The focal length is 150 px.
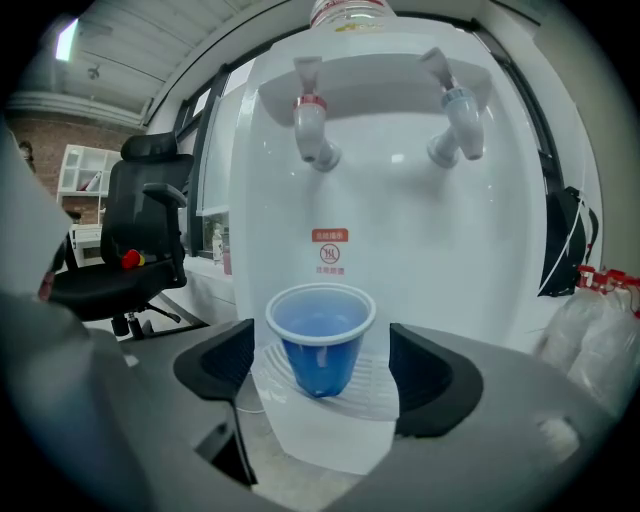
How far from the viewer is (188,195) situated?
1.008 meters

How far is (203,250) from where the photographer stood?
1116 millimetres

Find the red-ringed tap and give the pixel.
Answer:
(312, 125)

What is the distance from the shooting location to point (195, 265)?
81.3 centimetres

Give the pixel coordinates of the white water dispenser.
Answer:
(400, 231)

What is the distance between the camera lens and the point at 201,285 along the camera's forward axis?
64.9cm

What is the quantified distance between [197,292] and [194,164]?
1.109 m

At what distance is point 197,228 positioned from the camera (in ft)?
3.584

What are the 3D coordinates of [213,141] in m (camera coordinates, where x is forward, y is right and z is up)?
(0.988, -0.944, 0.981)

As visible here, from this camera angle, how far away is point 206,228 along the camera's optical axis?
44.47 inches

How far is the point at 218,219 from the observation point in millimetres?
1065

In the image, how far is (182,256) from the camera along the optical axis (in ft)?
1.404

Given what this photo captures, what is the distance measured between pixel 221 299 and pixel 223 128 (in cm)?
135.6

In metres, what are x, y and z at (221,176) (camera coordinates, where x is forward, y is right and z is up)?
(0.987, -0.775, 0.596)

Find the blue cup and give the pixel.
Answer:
[320,341]
